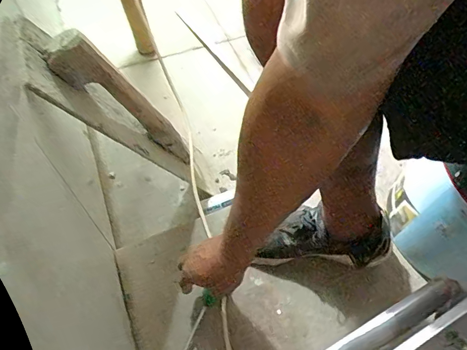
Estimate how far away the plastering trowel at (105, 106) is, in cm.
62.0
